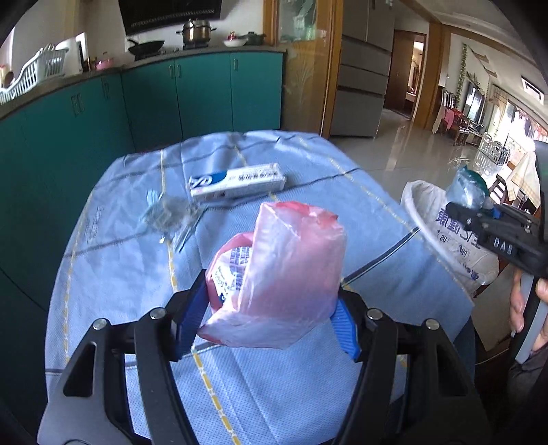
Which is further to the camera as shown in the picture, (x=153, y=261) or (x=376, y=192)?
(x=376, y=192)

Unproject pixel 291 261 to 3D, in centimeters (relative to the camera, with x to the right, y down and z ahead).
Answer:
(1.1, 1.7, 8.6)

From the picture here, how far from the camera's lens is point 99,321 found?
60 mm

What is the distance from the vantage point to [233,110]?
5.057ft

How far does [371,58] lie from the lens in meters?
1.29

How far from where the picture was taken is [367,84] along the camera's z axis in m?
1.48

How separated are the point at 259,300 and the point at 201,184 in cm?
23.1

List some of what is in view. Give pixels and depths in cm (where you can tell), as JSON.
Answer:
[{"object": "clear plastic wrapper", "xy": [168, 214]}, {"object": "trash bin", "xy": [428, 212], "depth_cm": 41.7}, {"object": "blue tablecloth", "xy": [120, 274], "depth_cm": 19.8}, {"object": "crumpled pink plastic bag", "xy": [284, 274], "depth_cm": 8.4}]

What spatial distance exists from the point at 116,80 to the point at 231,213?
5.086 feet

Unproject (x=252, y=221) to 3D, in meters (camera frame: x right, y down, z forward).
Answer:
(-0.016, 0.002, 0.268)

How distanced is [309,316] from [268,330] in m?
0.02

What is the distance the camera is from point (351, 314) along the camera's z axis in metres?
0.07

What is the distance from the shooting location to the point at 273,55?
129.6cm

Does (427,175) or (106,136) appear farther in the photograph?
(427,175)

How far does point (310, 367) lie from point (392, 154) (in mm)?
2140

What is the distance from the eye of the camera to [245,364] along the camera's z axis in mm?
144

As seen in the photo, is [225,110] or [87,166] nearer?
[87,166]

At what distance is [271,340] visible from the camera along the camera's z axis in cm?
9.7
